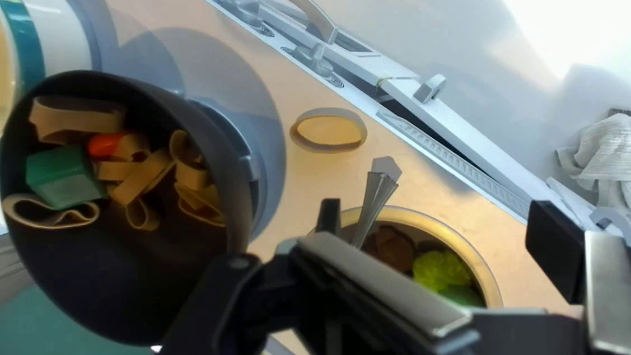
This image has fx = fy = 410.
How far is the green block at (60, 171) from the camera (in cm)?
27.6
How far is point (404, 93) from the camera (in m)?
0.365
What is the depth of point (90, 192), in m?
0.278
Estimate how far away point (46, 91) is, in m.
0.245
